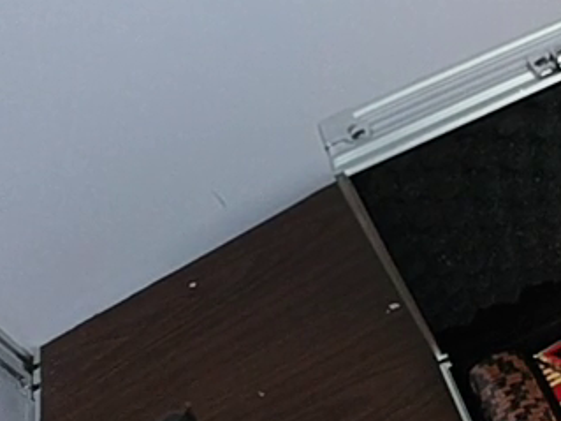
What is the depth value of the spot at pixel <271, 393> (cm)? approx. 45.7 centimeters
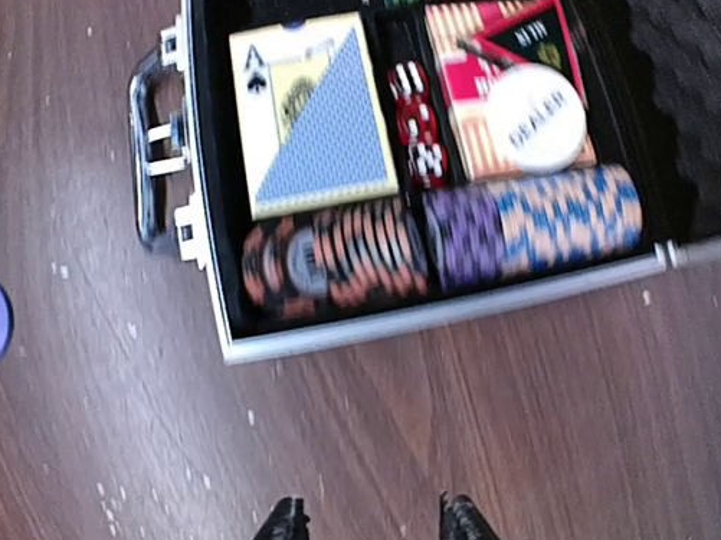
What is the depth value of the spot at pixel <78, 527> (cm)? approx. 21.0 centimeters
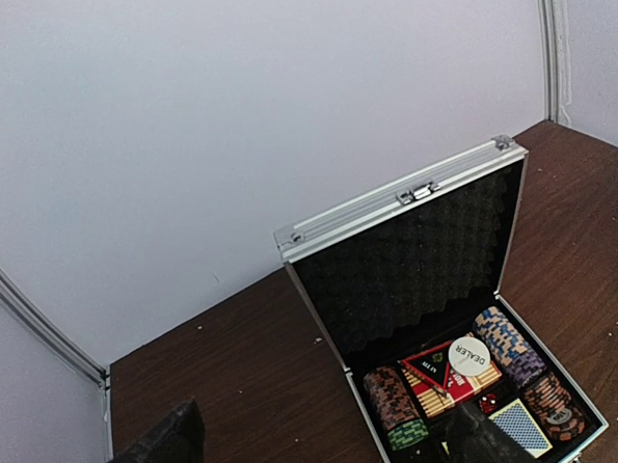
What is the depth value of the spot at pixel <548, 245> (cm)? approx. 43.3 centimeters
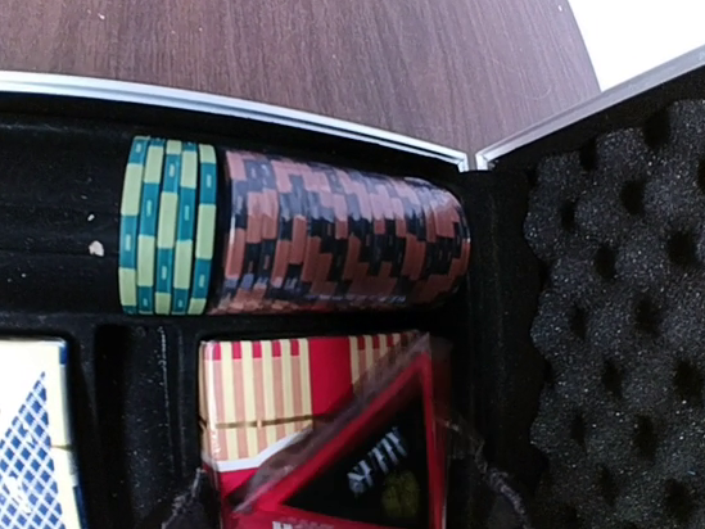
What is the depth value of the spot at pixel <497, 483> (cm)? approx. 8.3 centimeters
